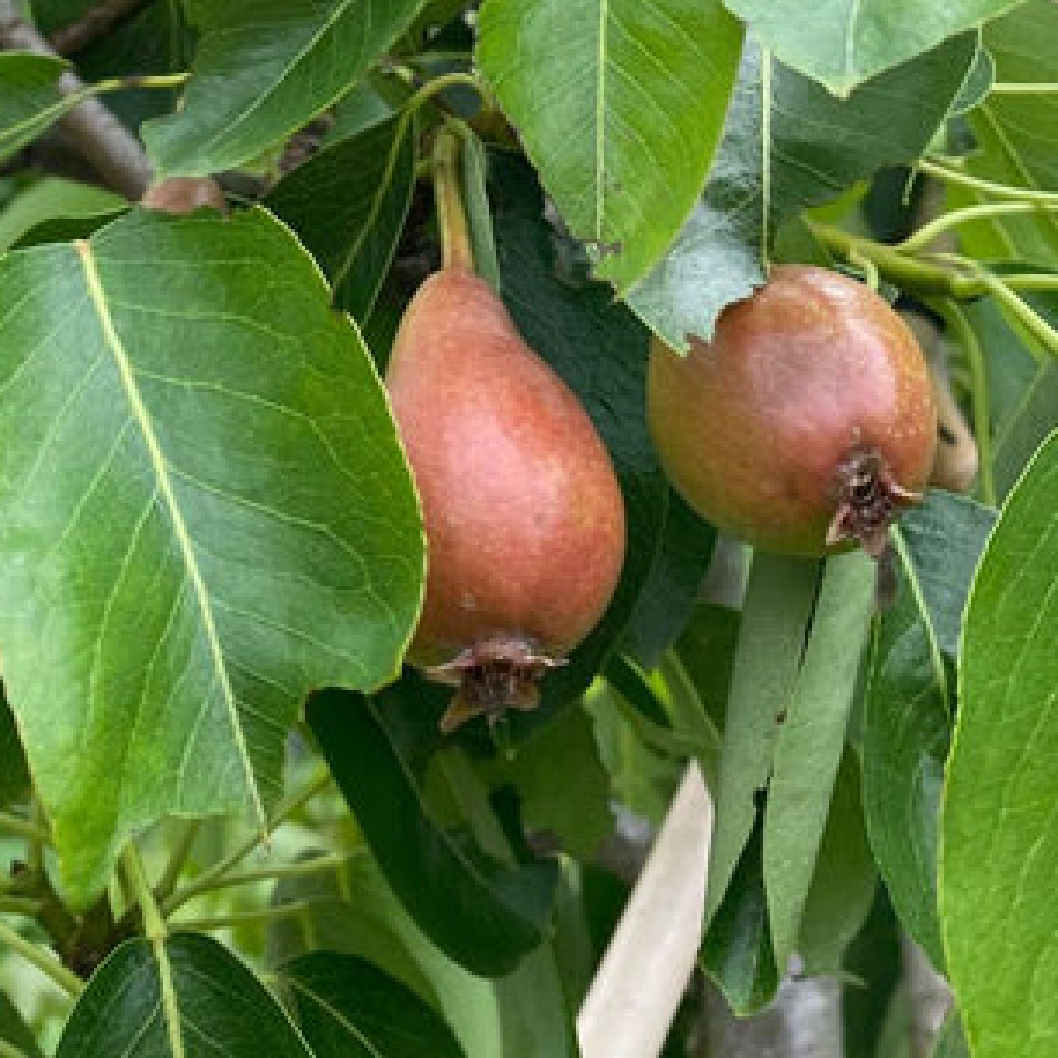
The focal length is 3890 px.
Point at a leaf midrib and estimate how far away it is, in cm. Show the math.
Pixel: (171, 515)
Opposite edges: (81, 244), (261, 820)
Size in the image = sqrt((261 - 81)^2 + (820 - 244)^2) = 603 px
Physical size ≈ 8.0 cm
Distance = focal length * physical size / size in the image = 3890 * 8.0 / 603 = 51.6 cm
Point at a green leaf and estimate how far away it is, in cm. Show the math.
Pixel: (171, 511)
Opposite edges: (164, 220), (178, 809)
Size in the image = sqrt((178 - 164)^2 + (809 - 220)^2) = 589 px
Physical size ≈ 7.8 cm
Distance = focal length * physical size / size in the image = 3890 * 7.8 / 589 = 51.5 cm
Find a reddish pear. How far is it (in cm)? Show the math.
Pixel: (501, 497)
Opposite edges: (459, 268), (532, 705)
Size in the image = sqrt((532 - 459)^2 + (705 - 268)^2) = 443 px
Physical size ≈ 6.0 cm
Distance = focal length * physical size / size in the image = 3890 * 6.0 / 443 = 52.7 cm
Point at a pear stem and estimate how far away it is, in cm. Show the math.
Pixel: (452, 199)
Opposite edges: (445, 126), (459, 268)
Size in the image = sqrt((459 - 445)^2 + (268 - 126)^2) = 143 px
Physical size ≈ 2.1 cm
Distance = focal length * physical size / size in the image = 3890 * 2.1 / 143 = 57.1 cm
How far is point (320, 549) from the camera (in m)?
0.51
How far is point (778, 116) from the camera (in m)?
0.55
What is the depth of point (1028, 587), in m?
0.53
